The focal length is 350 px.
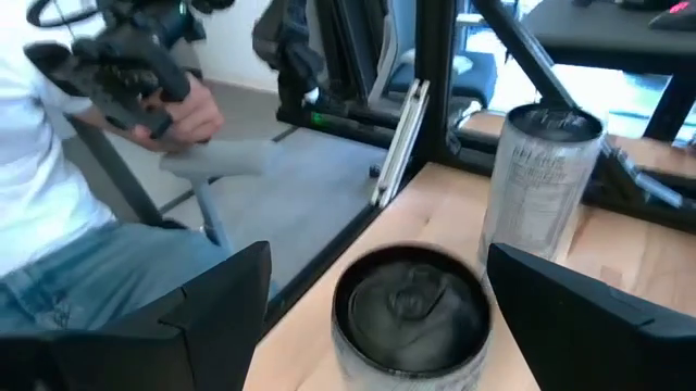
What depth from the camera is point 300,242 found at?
1437mm

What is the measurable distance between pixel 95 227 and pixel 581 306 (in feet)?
2.209

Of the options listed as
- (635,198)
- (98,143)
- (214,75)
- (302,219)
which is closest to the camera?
(635,198)

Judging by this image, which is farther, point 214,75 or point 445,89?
point 214,75

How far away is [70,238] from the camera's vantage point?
51.8 centimetres

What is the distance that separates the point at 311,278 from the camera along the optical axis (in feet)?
1.084

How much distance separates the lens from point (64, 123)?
2.016ft

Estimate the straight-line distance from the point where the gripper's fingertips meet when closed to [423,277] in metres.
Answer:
0.024

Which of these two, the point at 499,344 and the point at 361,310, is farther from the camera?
the point at 499,344

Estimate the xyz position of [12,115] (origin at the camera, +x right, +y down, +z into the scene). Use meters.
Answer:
(-0.459, -0.109, 0.469)

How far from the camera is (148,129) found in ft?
1.244

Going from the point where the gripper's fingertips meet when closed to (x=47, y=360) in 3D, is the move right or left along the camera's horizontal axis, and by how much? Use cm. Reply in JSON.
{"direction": "left", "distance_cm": 4.1}

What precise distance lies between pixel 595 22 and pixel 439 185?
598 millimetres

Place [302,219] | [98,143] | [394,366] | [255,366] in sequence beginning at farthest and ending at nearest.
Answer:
[302,219]
[98,143]
[255,366]
[394,366]

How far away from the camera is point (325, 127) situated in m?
0.573

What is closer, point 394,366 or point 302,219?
point 394,366

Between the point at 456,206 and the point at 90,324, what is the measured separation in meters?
0.487

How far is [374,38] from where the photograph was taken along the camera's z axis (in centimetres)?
165.8

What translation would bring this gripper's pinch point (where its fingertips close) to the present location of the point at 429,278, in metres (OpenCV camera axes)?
(0.016, 0.011, 0.017)

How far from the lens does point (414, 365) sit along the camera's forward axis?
104 mm

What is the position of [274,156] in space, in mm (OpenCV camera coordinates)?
(-141, -70, 615)

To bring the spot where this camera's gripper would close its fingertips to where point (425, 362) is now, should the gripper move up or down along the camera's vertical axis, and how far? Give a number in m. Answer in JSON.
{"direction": "down", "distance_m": 0.030}

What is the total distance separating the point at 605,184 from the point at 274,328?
0.354m

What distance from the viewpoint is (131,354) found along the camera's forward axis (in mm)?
46

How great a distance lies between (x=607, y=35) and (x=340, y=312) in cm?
80.6

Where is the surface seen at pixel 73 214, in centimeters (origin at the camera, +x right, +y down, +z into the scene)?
(-43.2, 2.7, 53.6)

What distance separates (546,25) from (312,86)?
21.18 inches
